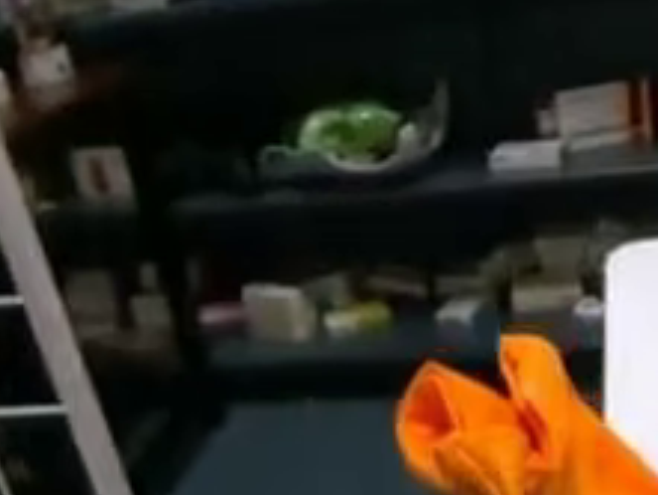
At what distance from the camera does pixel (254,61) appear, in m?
Around 2.10 meters
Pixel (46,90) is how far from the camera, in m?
Around 1.70 meters
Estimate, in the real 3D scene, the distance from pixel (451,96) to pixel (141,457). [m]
Around 0.96 meters
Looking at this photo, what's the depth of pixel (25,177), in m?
Around 2.26 meters
